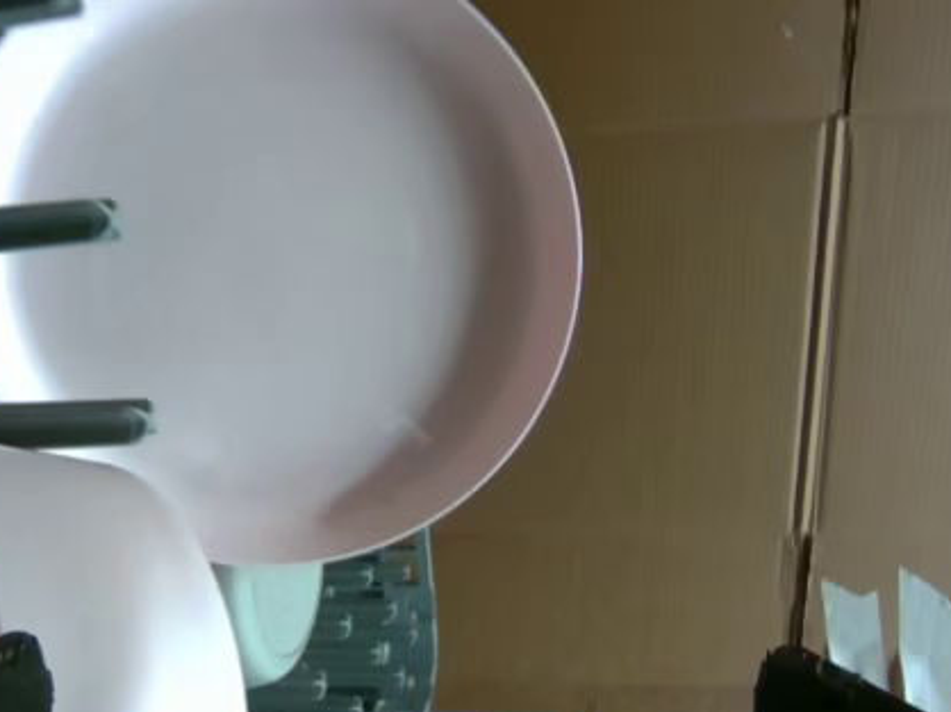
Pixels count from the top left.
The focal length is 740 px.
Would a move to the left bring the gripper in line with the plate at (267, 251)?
yes
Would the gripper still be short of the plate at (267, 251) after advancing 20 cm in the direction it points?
no
